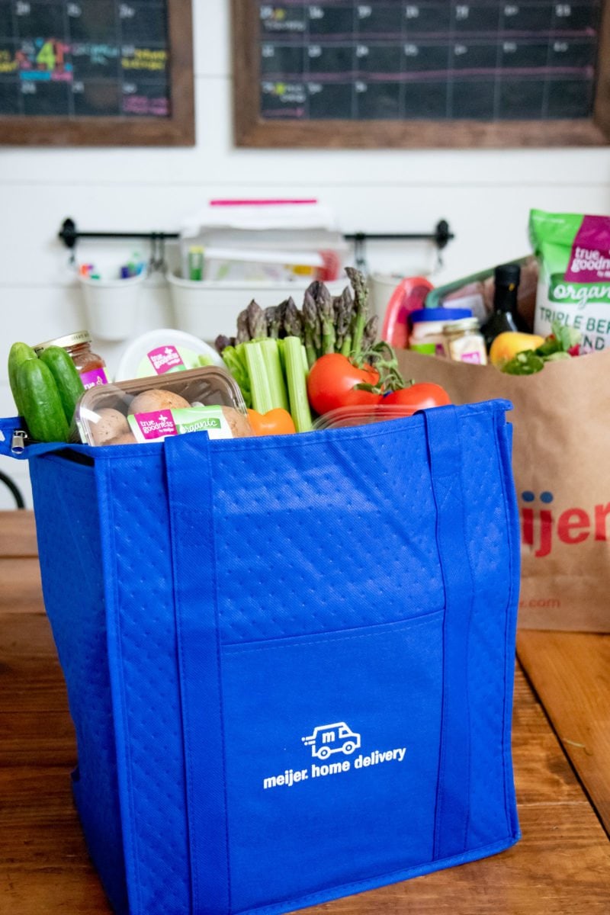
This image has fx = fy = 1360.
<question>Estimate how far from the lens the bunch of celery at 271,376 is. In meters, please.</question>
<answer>About 1.241 m from the camera.</answer>
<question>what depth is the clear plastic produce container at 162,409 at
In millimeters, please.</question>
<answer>I'd estimate 1062 mm.</answer>
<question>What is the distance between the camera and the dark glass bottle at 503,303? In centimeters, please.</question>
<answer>151.6 cm or so.</answer>
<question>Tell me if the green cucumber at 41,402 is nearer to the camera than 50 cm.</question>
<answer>nope</answer>
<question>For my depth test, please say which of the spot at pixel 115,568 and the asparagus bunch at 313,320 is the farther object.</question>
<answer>The asparagus bunch at 313,320 is farther.</answer>
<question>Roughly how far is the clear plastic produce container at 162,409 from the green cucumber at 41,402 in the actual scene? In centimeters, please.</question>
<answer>approx 9.5 cm</answer>
